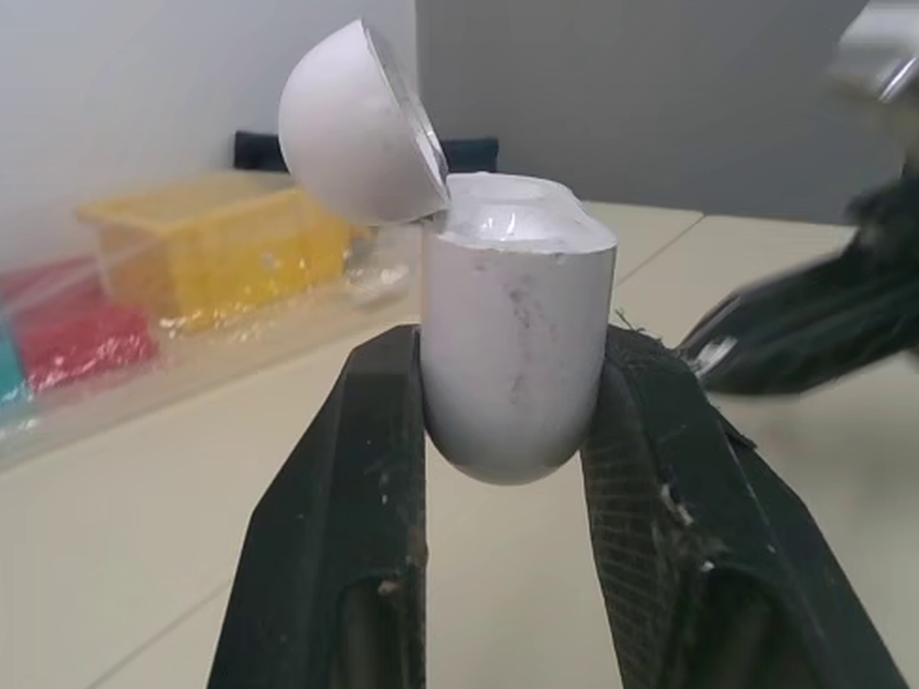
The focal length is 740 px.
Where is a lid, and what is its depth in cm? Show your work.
Location: (356, 134)
Opposite edges: (312, 50), (398, 221)
Apparent span = sqrt((398 - 312)^2 + (221 - 50)^2) = 191 px
Actual span ≈ 2.0 cm
Depth = focal length * actual span / apparent span = 740 * 2.0 / 191 = 7.7 cm
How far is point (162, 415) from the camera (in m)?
0.358
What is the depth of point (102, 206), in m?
0.567
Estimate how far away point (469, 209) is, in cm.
8.0
